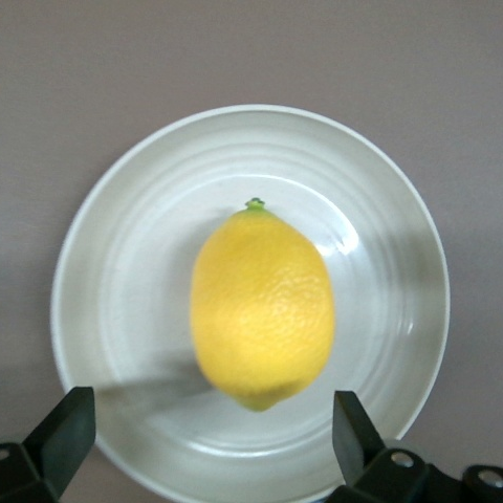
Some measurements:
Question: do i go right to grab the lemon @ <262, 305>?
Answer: Yes

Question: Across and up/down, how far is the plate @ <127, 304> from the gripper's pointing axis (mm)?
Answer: left: 44, up: 36

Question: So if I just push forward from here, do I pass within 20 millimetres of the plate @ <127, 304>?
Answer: No

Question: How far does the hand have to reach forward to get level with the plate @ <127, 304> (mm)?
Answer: 33

